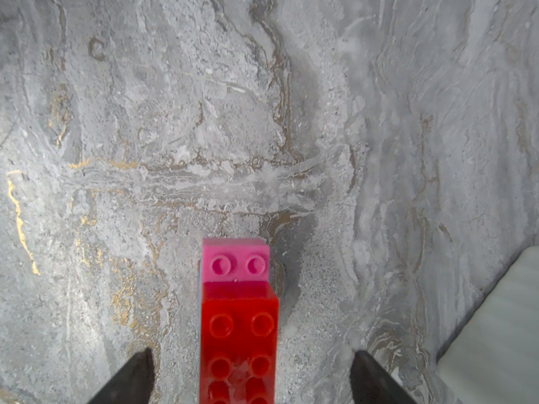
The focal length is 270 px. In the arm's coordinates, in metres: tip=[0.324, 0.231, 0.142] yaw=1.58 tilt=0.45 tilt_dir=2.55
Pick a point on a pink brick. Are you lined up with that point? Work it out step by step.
Pink brick: at (237, 259)
Where the gripper would land: (246, 347)
Offset right in the image ≈ 0.000 m
Offset up in the image ≈ 0.028 m
Image right, in the arm's axes = (cos(yaw), sin(yaw)) = (cos(1.58), sin(1.58)) = (-0.009, 1.000)
Image up, in the arm's axes = (-sin(yaw), cos(yaw)) = (-1.000, -0.009)
Move = offset right · image right + offset up · image up = 0.000 · (-0.009, 1.000) + 0.028 · (-1.000, -0.009) = (-0.028, 0.000) m
New position = tip + move = (0.324, 0.231) + (-0.028, 0.000) = (0.296, 0.231) m
Length of the move = √((-0.028)² + 0.000²) = 0.028 m
Lined up (within 0.02 m)? 0.028 ≥ 0.02, so no
